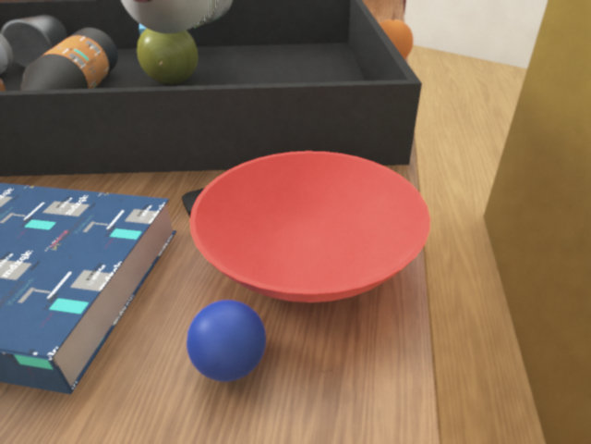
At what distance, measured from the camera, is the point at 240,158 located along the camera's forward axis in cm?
38.9

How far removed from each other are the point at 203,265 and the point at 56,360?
10.6cm

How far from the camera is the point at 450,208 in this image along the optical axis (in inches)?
55.65

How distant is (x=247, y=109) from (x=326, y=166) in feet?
0.28

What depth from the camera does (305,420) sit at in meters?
0.21

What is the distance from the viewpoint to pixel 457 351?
0.98 metres

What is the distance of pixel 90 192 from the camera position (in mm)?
315

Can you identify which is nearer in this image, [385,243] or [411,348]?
[411,348]

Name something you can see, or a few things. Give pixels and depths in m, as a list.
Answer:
- cup (31,39): 0.651 m

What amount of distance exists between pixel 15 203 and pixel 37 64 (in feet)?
0.75

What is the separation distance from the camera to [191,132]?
1.222 feet

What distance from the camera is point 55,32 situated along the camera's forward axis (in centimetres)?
62.4

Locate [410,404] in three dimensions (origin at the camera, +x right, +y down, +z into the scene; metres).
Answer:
(0.056, 0.089, 0.212)

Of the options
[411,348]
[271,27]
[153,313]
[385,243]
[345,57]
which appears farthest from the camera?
[271,27]

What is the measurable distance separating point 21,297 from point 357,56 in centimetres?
52.4

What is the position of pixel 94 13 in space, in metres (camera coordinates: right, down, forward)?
(-0.310, -0.321, 0.671)

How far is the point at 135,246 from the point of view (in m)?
0.27
